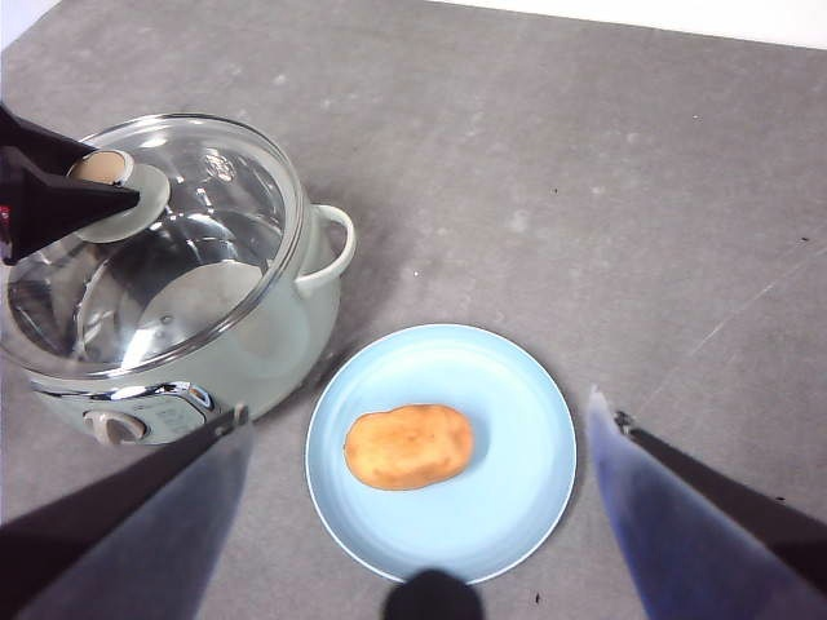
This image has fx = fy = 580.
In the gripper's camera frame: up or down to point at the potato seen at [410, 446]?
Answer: down
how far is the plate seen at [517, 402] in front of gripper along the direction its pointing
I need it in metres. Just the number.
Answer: 0.288
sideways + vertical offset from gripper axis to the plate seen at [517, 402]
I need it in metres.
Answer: right 0.075 and down 0.165
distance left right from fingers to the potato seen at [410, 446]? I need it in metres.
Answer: left 0.009
